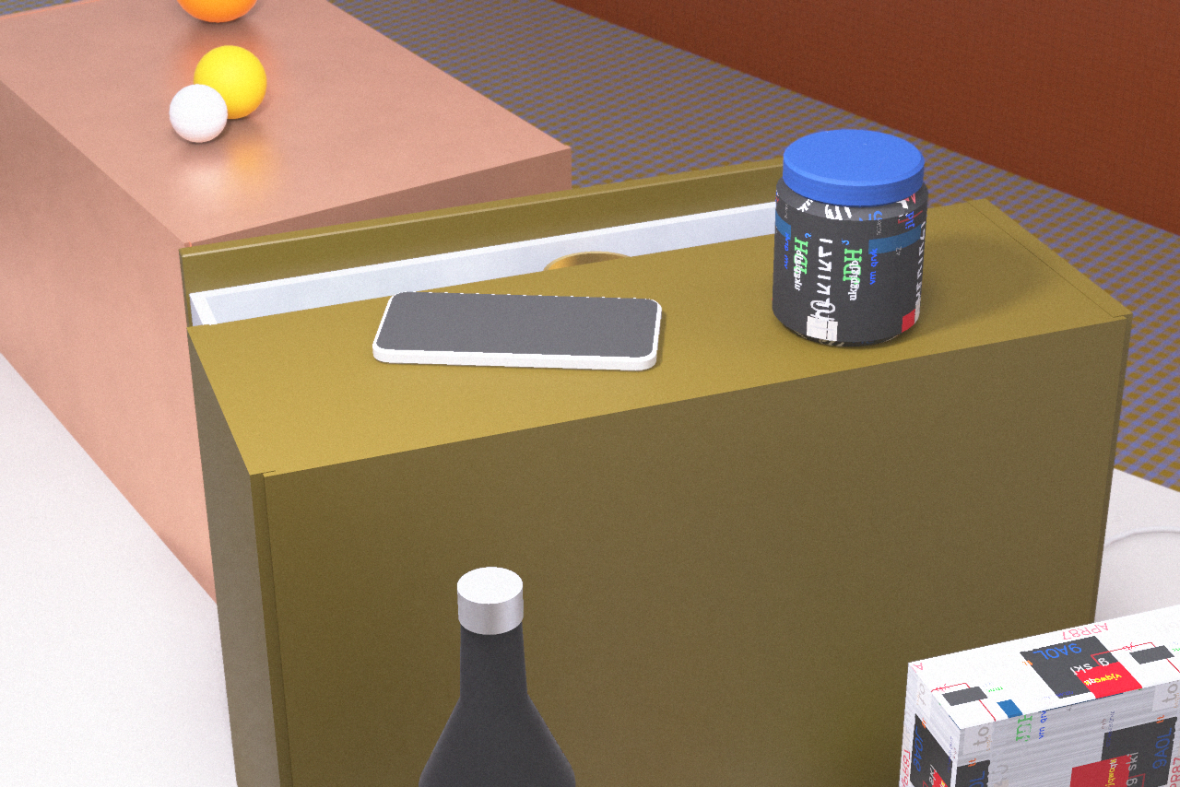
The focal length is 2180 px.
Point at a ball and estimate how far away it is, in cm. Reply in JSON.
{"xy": [233, 78], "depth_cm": 152.1}
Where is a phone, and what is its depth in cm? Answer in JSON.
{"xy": [519, 331], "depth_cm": 116.7}
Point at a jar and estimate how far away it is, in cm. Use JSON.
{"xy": [849, 237], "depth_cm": 112.9}
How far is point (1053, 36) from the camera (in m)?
4.334
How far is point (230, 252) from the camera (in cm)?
131.8
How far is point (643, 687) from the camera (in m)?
1.196
